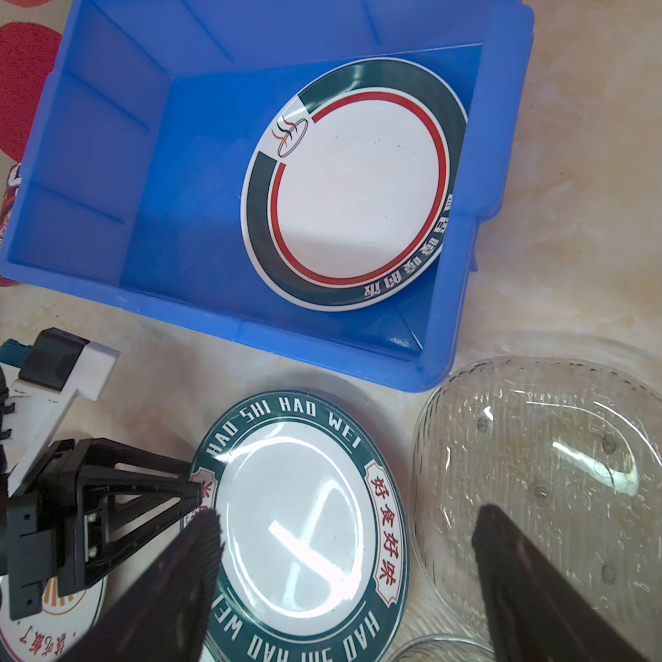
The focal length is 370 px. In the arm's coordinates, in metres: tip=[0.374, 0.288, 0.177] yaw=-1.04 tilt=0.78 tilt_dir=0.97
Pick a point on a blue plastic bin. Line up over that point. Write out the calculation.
Blue plastic bin: pixel (170, 84)
Going straight down, the gripper lands at: (440, 452)
Offset right in the picture ≈ -0.256 m
Offset up in the picture ≈ 0.339 m
Picture right, in the arm's axes = (cos(yaw), sin(yaw)) = (cos(-1.04), sin(-1.04)) = (0.506, -0.862)
Picture up, in the arm's axes = (-sin(yaw), cos(yaw)) = (0.862, 0.506)
Move = offset right × picture right + offset up × picture up = -0.256 × (0.506, -0.862) + 0.339 × (0.862, 0.506) = (0.163, 0.392) m
Goal = tip + move = (0.374, 0.288) + (0.163, 0.392) = (0.537, 0.680) m
Length of the move = √(0.163² + 0.392²) = 0.425 m
Lined up before moving (within 0.02 m)? 0.425 ≥ 0.02, so no
